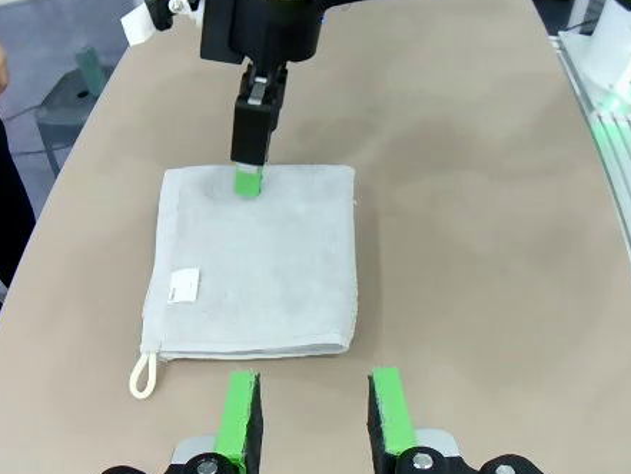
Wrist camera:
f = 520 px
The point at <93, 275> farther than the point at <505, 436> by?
9.9 cm.
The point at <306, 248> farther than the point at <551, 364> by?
6.9 cm.
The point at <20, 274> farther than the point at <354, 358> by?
5.9 cm.
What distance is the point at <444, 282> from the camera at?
43.4 cm.
